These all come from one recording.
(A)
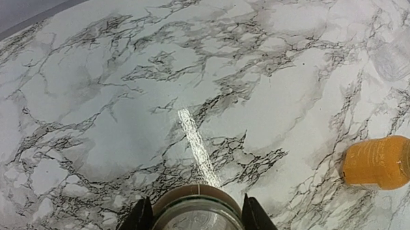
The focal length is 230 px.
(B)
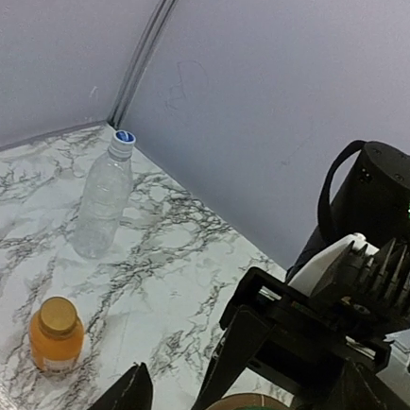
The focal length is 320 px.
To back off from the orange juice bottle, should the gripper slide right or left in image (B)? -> right
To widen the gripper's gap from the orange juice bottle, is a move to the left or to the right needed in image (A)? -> left
